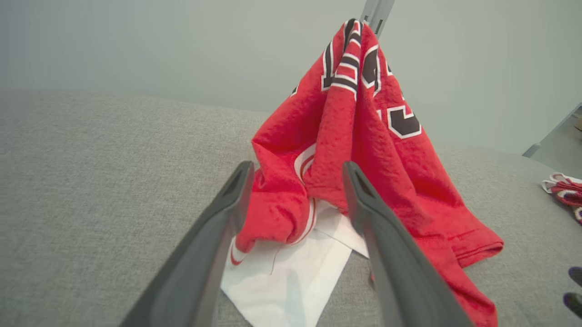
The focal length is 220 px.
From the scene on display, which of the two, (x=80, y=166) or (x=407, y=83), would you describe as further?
(x=407, y=83)

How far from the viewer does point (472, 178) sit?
313 mm

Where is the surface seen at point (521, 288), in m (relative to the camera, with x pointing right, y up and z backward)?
(0.210, -0.121, -0.192)

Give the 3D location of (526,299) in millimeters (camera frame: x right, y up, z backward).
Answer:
(208, -127, -184)

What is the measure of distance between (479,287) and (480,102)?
77.4 centimetres

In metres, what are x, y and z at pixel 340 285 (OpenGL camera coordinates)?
(0.035, -0.092, -0.159)

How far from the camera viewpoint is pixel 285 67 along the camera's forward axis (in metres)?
0.58

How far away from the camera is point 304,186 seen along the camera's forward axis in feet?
0.55

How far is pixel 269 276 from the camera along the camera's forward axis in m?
0.15

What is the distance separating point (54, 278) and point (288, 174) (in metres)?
0.16

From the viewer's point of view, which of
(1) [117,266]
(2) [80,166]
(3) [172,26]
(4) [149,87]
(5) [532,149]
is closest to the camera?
(1) [117,266]

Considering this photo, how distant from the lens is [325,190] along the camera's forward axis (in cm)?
16.6

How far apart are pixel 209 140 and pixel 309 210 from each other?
14.5cm

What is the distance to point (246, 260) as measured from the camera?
6.19 inches

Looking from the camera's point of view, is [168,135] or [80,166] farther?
[168,135]

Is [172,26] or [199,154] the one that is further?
[172,26]

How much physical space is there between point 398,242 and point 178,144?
0.744ft

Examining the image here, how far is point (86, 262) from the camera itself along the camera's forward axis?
134mm

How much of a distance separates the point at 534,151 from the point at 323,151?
1.23 m

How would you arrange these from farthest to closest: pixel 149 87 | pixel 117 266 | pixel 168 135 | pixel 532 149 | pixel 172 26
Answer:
pixel 532 149 > pixel 149 87 > pixel 172 26 > pixel 168 135 > pixel 117 266

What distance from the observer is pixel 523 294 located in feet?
0.62

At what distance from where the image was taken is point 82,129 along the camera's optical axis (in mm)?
220

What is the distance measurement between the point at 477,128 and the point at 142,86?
1095 mm
